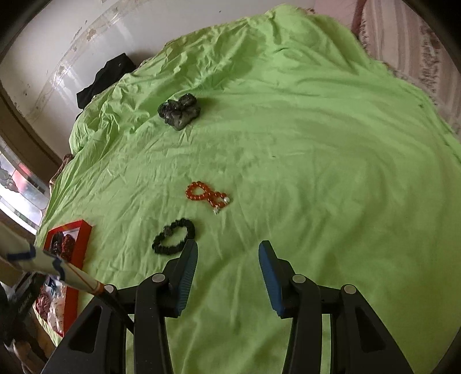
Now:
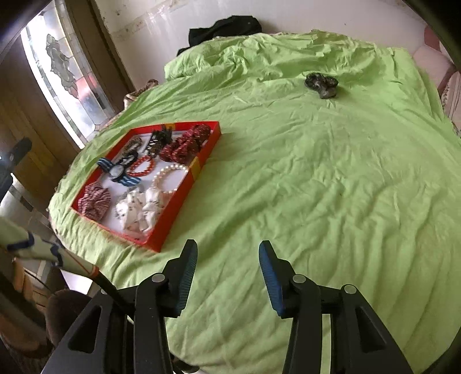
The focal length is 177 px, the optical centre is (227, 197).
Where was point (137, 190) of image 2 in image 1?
[56, 293]
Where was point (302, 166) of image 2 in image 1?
[130, 260]
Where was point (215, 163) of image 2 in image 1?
[86, 265]
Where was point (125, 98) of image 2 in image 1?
[49, 185]
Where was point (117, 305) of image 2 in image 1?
on the gripper
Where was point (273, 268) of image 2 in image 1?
on the gripper
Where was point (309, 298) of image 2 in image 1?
on the gripper
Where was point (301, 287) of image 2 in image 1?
on the gripper
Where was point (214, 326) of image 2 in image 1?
out of view
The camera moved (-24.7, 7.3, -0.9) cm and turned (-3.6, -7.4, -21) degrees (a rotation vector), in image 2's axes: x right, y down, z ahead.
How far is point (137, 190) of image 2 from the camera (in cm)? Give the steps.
In image 1: (56, 293)
Lens distortion: too large to triangulate
Depth ≈ 27.8 cm
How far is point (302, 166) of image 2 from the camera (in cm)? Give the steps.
In image 1: (130, 260)
Lens distortion: too large to triangulate
Depth ≈ 24.8 cm
